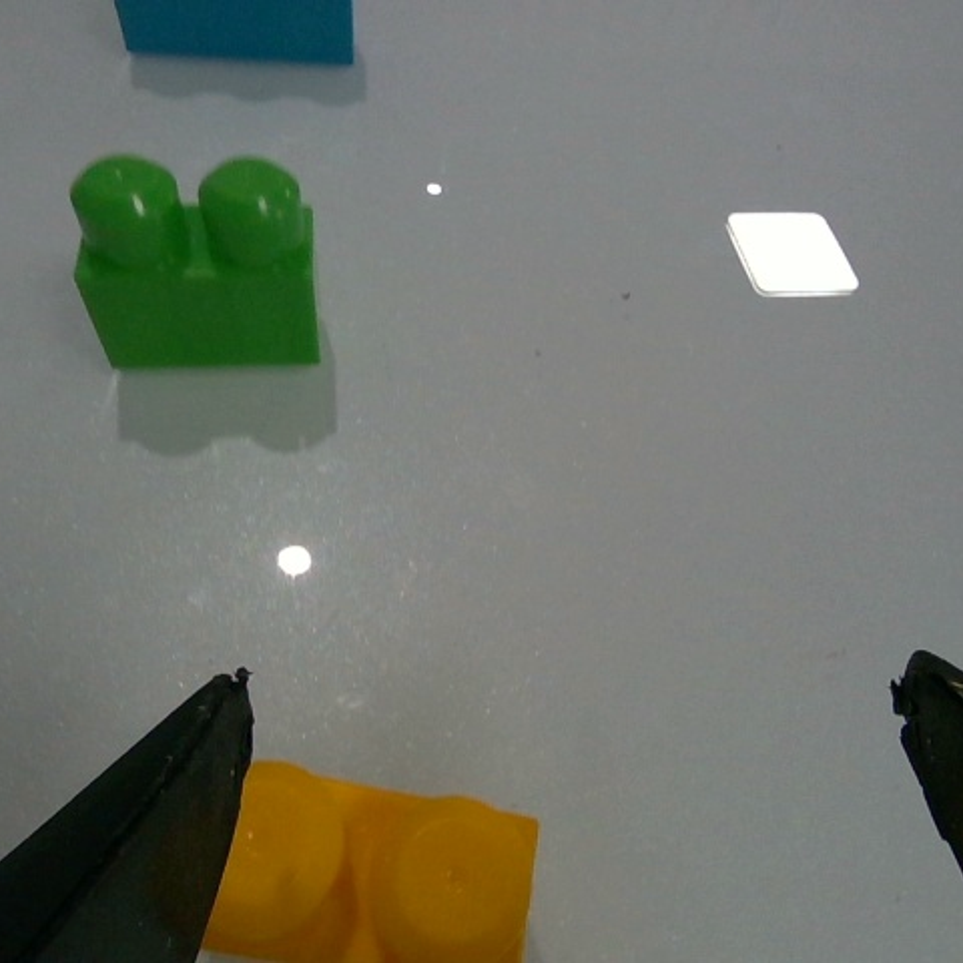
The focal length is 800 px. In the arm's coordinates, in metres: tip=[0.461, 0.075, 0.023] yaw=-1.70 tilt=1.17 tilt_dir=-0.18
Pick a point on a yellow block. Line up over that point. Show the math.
Yellow block: at (372, 883)
Where the gripper would land: (458, 852)
Offset right in the image ≈ -0.020 m
Offset up in the image ≈ -0.018 m
Image right, in the arm's axes = (cos(yaw), sin(yaw)) = (cos(-1.70), sin(-1.70)) = (-0.129, -0.992)
Image up, in the arm's axes = (-sin(yaw), cos(yaw)) = (0.992, -0.129)
Move = offset right × image right + offset up × image up = -0.020 × (-0.129, -0.992) + (-0.018) × (0.992, -0.129) = (-0.015, 0.022) m
New position = tip + move = (0.461, 0.075) + (-0.015, 0.022) = (0.446, 0.097) m
Length of the move = √((-0.015)² + 0.022²) = 0.027 m
Already lined up (within 0.02 m)? 0.027 ≥ 0.02, so no
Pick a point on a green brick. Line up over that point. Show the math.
Green brick: at (197, 269)
Where the gripper would land: (458, 852)
Offset right in the image ≈ -0.080 m
Offset up in the image ≈ 0.136 m
Image right, in the arm's axes = (cos(yaw), sin(yaw)) = (cos(-1.70), sin(-1.70)) = (-0.129, -0.992)
Image up, in the arm's axes = (-sin(yaw), cos(yaw)) = (0.992, -0.129)
Move = offset right × image right + offset up × image up = -0.080 × (-0.129, -0.992) + 0.136 × (0.992, -0.129) = (0.145, 0.062) m
New position = tip + move = (0.461, 0.075) + (0.145, 0.062) = (0.606, 0.137) m
Length of the move = √(0.145² + 0.062²) = 0.158 m
Already lined up (within 0.02 m)? 0.158 ≥ 0.02, so no
